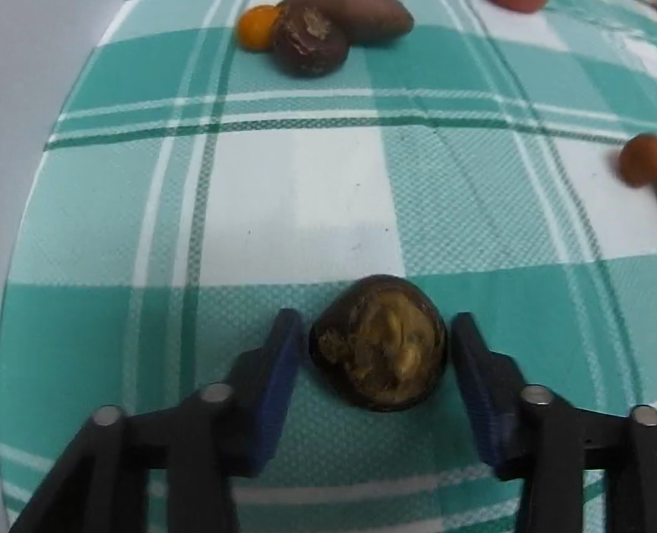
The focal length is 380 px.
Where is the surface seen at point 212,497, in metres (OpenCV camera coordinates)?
(-0.020, 0.038, 0.053)

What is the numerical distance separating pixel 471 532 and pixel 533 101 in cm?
21.9

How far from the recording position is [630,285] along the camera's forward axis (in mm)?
136

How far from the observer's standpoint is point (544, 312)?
0.432 feet

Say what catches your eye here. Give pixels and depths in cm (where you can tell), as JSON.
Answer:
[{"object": "white board", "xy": [7, 60]}, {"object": "small orange fruit", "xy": [255, 26], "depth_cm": 17.9}, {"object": "green checked cloth", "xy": [315, 197], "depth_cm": 15.2}, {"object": "long brown fruit", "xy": [352, 8], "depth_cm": 17.4}, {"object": "dark brown round fruit", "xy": [378, 360], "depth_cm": 10.3}]

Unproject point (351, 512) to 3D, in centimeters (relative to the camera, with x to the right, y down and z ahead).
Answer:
(0.5, 7.9, 10.3)

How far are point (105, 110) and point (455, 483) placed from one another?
0.236 m

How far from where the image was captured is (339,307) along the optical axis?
111 mm

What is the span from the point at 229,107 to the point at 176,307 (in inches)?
4.04

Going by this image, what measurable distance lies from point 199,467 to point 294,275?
8.6 centimetres

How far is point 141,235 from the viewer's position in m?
0.143

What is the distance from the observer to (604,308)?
0.132 m

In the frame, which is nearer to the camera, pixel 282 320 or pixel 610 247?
pixel 282 320

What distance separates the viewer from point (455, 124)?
172 millimetres

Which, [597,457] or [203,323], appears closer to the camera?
[597,457]

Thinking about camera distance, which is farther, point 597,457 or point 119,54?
point 119,54

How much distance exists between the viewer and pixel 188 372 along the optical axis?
12.2 centimetres

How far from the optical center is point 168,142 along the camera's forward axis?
164 mm
